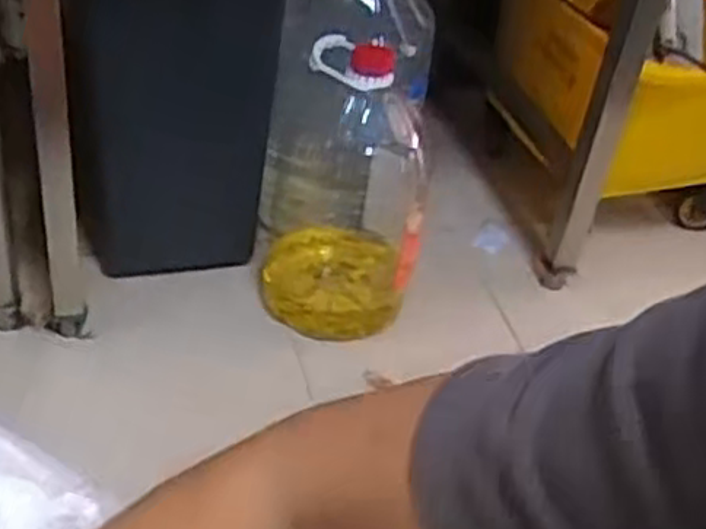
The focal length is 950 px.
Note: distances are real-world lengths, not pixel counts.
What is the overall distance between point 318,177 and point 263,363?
27.0cm

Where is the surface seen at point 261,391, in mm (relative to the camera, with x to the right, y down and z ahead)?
(-120, 167, 1255)

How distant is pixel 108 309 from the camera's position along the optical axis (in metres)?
1.239

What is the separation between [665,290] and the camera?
1.561 metres

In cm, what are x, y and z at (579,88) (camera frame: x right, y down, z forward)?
(34.0, -26.7, 146.1)

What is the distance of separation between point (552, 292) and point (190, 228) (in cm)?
54.7

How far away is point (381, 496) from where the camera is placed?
1.154ft

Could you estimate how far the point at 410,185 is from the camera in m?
1.242

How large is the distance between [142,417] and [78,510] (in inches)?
30.18

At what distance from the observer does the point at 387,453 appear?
34.8 cm

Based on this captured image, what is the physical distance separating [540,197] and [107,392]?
76.3 centimetres

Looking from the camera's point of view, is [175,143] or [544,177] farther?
[544,177]

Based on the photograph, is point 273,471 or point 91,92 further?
point 91,92

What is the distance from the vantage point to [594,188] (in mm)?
1435

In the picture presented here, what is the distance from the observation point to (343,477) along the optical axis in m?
0.352

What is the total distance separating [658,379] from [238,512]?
0.167 meters

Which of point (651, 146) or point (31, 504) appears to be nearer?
point (31, 504)

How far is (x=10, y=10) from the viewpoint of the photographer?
1156 mm

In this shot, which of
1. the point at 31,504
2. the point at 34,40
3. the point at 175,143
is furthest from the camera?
the point at 175,143

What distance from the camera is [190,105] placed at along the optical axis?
1305mm

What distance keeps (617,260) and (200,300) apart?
0.683 meters

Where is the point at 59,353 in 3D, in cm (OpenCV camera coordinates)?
(-37.9, 11.5, 120.6)

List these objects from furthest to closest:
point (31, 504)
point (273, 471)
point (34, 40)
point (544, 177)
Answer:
point (544, 177), point (34, 40), point (31, 504), point (273, 471)
